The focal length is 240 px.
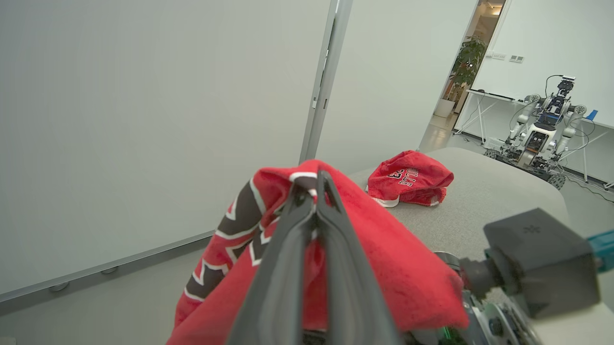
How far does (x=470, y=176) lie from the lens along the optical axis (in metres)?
0.749

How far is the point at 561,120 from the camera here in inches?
75.28

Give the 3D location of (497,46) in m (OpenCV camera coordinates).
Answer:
(2.808, -1.730, 3.370)

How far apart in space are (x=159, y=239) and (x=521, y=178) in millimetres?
1238

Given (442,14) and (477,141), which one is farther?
(477,141)

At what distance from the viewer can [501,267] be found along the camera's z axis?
98 millimetres

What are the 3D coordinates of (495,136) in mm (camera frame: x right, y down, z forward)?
(2868, -409, 3520)

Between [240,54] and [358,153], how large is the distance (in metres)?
0.694

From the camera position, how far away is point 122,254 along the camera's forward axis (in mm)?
555

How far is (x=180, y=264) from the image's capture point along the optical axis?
0.660 meters

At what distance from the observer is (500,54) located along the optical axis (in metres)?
3.341

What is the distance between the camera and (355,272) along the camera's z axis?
61 millimetres

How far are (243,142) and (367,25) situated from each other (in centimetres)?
55.0

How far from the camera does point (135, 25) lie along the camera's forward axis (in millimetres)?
389

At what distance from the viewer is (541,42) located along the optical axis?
2.902m

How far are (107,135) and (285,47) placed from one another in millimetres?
442

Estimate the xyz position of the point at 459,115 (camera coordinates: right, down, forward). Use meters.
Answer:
(2.571, -0.806, 3.944)

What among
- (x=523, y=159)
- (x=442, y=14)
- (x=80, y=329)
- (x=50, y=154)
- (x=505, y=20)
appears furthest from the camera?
(x=505, y=20)

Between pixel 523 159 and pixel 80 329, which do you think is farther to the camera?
pixel 523 159

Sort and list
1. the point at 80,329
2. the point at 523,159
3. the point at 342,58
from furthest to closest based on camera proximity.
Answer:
the point at 523,159 → the point at 342,58 → the point at 80,329

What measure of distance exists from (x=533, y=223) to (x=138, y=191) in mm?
642

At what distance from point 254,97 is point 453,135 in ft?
13.847

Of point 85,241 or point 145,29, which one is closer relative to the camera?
point 145,29
